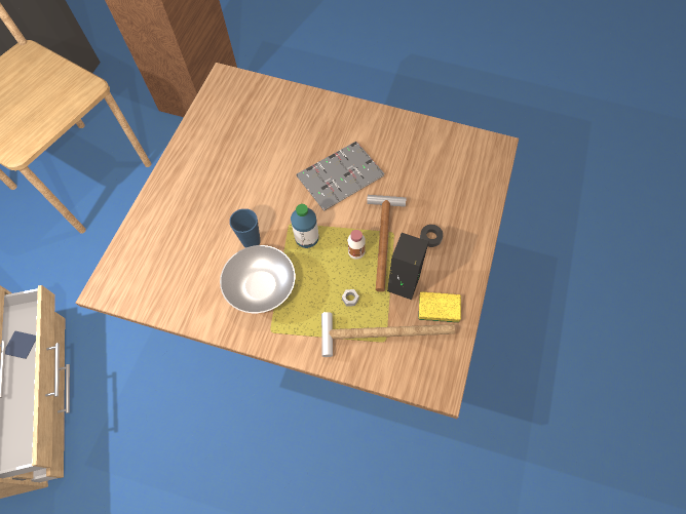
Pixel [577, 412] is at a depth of 1.84 metres.
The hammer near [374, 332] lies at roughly 1.35 metres from the camera.
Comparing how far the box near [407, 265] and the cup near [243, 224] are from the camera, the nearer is the box.
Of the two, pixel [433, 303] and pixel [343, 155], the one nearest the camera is pixel [433, 303].
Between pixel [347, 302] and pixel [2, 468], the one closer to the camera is pixel [347, 302].
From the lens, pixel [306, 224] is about 1.38 metres away.
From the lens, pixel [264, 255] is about 1.45 metres away.
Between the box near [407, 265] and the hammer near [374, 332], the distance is 0.22 metres.
